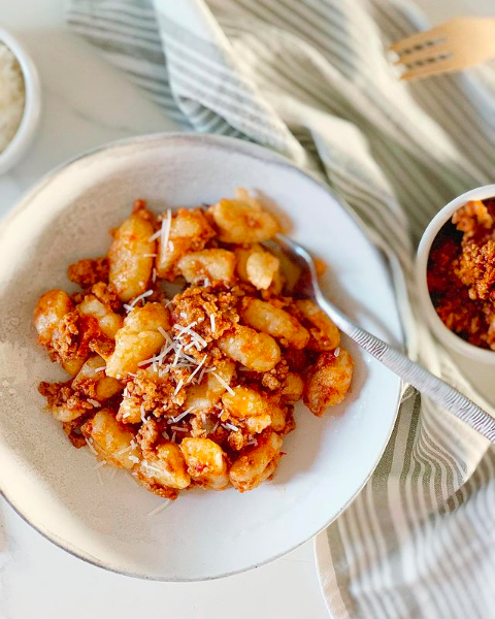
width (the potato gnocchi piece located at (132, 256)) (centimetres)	2.0
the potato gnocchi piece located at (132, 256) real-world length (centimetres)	4.3
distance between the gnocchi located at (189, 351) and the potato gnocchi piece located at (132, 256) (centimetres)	5.3
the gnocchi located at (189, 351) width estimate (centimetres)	14.0
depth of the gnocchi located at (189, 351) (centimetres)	46.5
